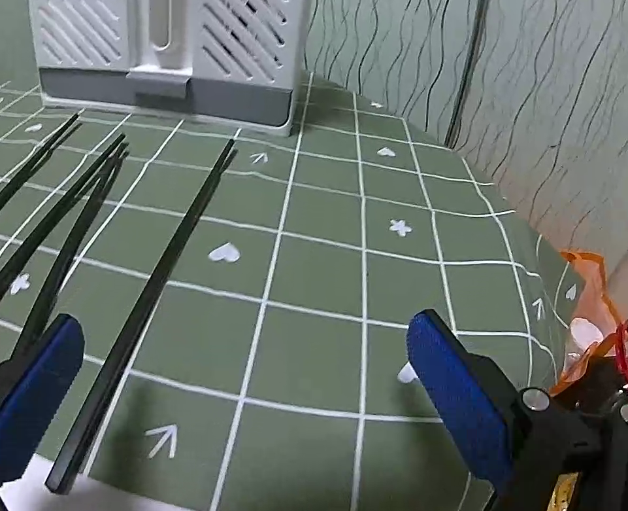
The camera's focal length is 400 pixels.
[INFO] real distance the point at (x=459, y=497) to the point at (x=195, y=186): 8.8in
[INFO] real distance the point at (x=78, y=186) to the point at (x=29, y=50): 31.3in
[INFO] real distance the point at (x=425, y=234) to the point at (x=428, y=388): 6.0in
